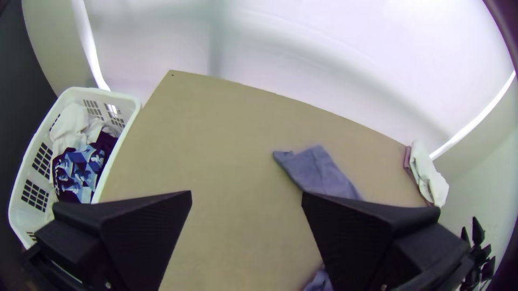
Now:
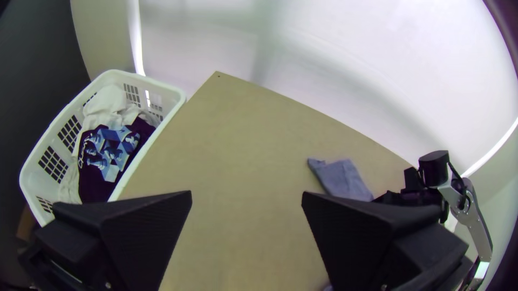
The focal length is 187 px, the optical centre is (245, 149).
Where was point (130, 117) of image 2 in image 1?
[94, 133]
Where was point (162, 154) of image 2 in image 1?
[123, 172]
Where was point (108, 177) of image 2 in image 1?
[83, 199]
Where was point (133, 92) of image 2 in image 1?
[93, 107]
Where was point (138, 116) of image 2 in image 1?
[102, 130]
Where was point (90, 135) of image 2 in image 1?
[59, 161]
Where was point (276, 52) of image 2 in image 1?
[230, 39]
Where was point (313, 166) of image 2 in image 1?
[279, 160]
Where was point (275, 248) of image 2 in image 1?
[248, 252]
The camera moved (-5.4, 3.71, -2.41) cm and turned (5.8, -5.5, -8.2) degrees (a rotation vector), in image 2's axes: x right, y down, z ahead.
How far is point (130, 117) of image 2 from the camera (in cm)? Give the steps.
Match in image 1: (94, 133)
Lens distortion: too large to triangulate
Depth by eye ≈ 54.5 cm
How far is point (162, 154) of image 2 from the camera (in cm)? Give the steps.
Match in image 1: (123, 172)
Lens distortion: too large to triangulate
Depth by eye ≈ 38.7 cm
